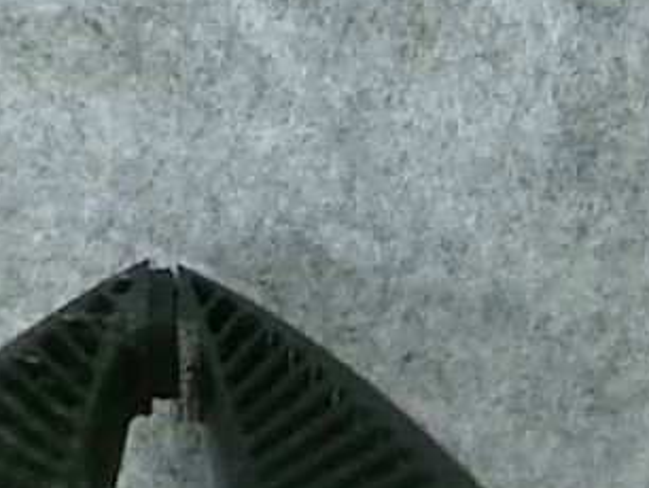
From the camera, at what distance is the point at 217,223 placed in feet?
0.445

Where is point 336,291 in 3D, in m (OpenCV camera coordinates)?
(0.002, 0.007, 0.139)

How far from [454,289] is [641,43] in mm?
46

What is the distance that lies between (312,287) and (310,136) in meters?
0.021

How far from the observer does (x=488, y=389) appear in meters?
0.143

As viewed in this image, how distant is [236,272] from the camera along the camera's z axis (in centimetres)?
13.6

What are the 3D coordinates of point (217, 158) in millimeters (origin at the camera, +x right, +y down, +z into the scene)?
(-15, -12, 135)

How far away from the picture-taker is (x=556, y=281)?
14.4 centimetres

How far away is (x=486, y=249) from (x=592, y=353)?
0.021 metres

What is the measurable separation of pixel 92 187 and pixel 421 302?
50 mm

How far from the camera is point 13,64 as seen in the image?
130 mm

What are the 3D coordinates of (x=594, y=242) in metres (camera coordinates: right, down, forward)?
(0.039, 0.000, 0.144)

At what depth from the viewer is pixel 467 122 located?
141 millimetres

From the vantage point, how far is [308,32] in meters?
0.136

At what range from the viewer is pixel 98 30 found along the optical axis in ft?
0.432

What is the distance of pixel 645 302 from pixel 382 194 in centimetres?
4.1

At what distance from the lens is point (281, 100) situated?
0.136 metres

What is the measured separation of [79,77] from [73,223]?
21 mm
